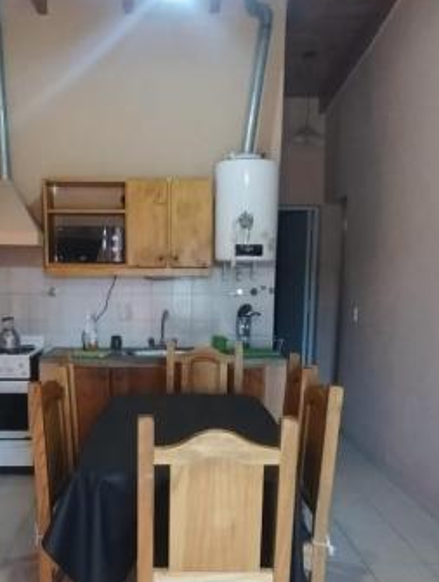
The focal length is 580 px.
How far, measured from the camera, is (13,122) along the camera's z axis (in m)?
4.12

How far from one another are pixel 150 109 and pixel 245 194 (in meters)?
0.99

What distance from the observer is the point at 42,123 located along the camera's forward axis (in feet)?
13.6

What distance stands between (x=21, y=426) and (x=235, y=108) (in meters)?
2.65

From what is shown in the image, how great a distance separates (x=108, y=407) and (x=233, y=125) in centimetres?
248

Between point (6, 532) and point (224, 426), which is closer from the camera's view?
point (224, 426)

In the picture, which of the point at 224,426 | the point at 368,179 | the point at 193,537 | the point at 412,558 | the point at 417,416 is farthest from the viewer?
the point at 368,179

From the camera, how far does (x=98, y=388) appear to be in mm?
3740

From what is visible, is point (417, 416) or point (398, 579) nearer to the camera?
point (398, 579)

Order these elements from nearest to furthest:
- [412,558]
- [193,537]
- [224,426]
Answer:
[193,537] → [224,426] → [412,558]

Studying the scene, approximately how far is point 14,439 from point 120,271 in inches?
52.6

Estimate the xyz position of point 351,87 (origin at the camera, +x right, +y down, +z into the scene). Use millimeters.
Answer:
(1031, -1606, 5128)

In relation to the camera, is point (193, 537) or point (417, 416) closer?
point (193, 537)

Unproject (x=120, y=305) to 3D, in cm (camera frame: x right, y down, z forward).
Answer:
(-74, 13, 419)

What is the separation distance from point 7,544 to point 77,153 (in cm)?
268

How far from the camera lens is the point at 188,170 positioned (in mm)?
4251

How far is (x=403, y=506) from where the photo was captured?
3422mm

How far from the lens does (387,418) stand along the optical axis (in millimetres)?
4044

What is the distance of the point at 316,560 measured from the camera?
2019 millimetres

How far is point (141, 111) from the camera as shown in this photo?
4.22 m

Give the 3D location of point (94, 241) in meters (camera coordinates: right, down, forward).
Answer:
(-0.87, -0.31, 3.93)

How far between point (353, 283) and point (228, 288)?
1249mm

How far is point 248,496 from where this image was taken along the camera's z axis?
1540 mm
